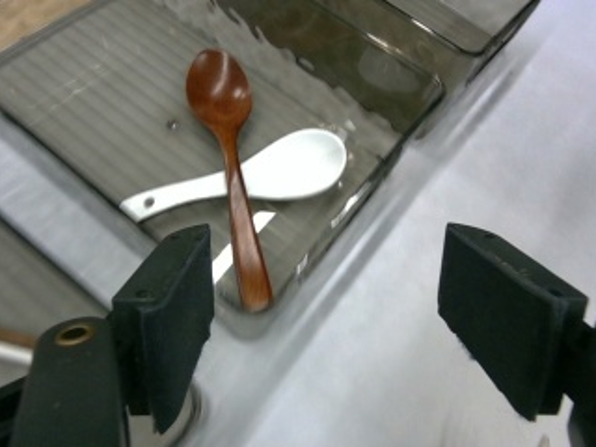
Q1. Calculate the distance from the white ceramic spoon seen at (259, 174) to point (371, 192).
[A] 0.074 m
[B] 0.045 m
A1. A

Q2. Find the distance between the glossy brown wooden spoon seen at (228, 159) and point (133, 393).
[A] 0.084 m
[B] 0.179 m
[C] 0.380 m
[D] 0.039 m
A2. B

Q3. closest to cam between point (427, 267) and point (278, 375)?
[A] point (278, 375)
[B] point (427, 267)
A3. A

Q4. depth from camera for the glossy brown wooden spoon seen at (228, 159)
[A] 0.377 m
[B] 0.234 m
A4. B

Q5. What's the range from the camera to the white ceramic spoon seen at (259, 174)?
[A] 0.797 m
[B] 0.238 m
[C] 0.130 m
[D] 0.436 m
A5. B

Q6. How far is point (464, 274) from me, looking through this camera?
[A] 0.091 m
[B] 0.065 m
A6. A

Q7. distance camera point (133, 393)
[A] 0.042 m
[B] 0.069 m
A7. B

